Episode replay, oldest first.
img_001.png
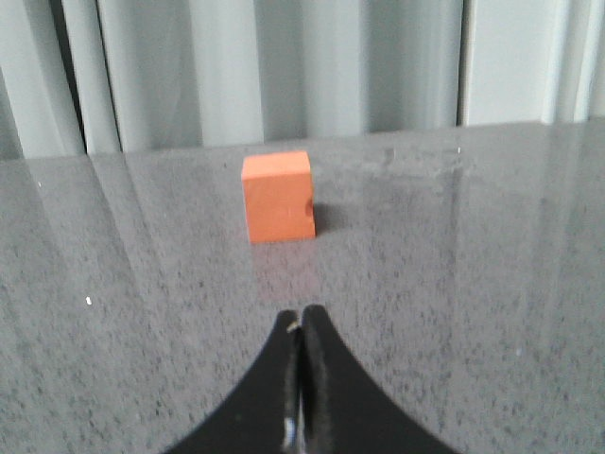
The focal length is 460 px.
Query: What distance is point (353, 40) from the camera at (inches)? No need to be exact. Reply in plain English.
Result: It's about 27 inches away.
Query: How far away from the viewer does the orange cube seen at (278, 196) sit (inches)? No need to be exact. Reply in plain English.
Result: That's 16 inches.
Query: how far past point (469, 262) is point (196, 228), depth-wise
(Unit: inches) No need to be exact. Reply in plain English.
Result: About 4 inches.
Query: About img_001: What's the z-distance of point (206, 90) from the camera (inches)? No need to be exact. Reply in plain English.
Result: Roughly 28 inches.
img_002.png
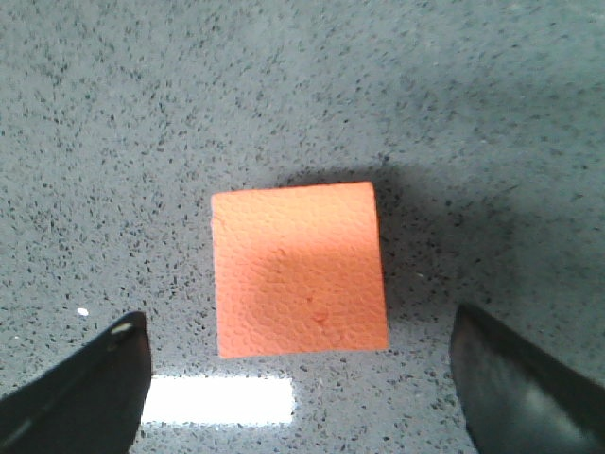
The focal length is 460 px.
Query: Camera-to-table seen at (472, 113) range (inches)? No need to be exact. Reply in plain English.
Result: I'd estimate 9 inches.
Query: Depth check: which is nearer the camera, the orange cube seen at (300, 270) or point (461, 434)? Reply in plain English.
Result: Pretty sure it's the orange cube seen at (300, 270).
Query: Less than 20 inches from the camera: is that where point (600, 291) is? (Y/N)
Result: Y.
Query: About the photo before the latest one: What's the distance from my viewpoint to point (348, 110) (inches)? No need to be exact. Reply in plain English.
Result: Roughly 29 inches from the viewpoint.
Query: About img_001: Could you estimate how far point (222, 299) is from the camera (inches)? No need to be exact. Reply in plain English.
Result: About 13 inches.
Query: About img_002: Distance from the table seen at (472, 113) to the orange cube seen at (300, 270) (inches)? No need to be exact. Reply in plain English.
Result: Roughly 5 inches in a straight line.
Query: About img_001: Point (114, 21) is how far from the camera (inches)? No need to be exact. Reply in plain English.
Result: Estimated at 26 inches.
